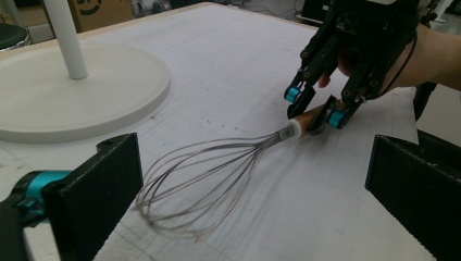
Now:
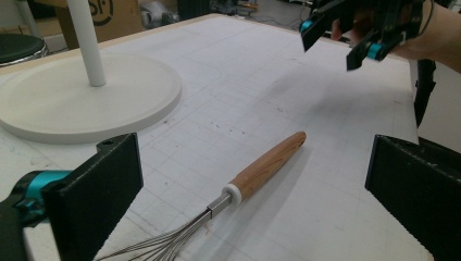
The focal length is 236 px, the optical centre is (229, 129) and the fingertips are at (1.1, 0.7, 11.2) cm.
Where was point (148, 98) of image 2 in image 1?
[133, 92]
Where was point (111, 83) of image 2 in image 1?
[93, 75]
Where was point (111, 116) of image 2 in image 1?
[92, 112]
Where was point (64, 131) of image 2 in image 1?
[39, 129]
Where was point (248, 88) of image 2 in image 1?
[241, 80]
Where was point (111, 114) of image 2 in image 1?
[92, 110]
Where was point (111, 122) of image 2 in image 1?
[92, 118]
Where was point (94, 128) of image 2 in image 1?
[73, 126]
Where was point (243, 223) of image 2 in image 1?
[234, 228]
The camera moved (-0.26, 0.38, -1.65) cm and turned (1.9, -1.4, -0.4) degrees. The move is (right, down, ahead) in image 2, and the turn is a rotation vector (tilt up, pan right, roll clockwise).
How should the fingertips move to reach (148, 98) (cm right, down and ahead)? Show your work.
Match in image 1: (133, 92)
Lens distortion: small
Without the rotation = (133, 92) rotated by (-1.9, 1.4, 0.4) degrees = (140, 100)
Disparity in x = 140 − 148 = -8 px, too small to triangulate
Depth ≈ 28.3 cm
Right of the camera = (x − centre x) × depth / focal length = (148 − 229) × 28.3 / 236 = -9.7 cm
Down from the camera = (y − centre y) × depth / focal length = (98 − 129) × 28.3 / 236 = -3.7 cm
From the fingertips = (right, down, depth) − fingertips = (-9.7, -3.7, 28.3) − (1.1, 0.7, 11.2) = (-10.8, -4.4, 17.1) cm
If I closed now, would that point be between the fingertips? no
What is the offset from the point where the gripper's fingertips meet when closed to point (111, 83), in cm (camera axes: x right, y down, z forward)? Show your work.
Match in image 1: (93, 75)
Lens distortion: small
Without the rotation = (93, 75) rotated by (-1.9, 1.4, 0.4) degrees = (102, 83)
Disparity in x = 102 − 111 = -9 px, too small to triangulate
Depth ≈ 30.4 cm
Right of the camera ≈ -15.3 cm
Down from the camera ≈ -6.1 cm
From the fingertips = (right, down, depth) − fingertips = (-15.3, -6.1, 30.4) − (1.1, 0.7, 11.2) = (-16.4, -6.8, 19.2) cm
If I closed now, would that point be between the fingertips? no
